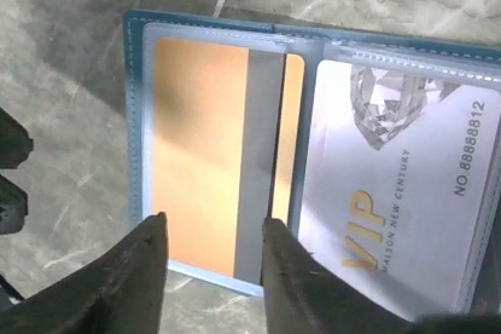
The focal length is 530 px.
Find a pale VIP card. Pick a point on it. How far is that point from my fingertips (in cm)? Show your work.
Where the fingertips would meet: at (212, 227), depth ≈ 14.9 cm
Pale VIP card: at (402, 133), depth ≈ 15.1 cm
Ahead = object depth - fingertip depth = 15.1 - 14.9 = 0.2 cm
Right of the fingertips ≈ 5.5 cm
Down from the fingertips ≈ -2.7 cm
Total distance = √(ahead² + right² + down²) = √(0.2² + 5.5² + (-2.7)²) = 6.1 cm
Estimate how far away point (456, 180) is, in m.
0.148
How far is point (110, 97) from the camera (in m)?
0.223
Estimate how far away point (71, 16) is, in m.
0.221
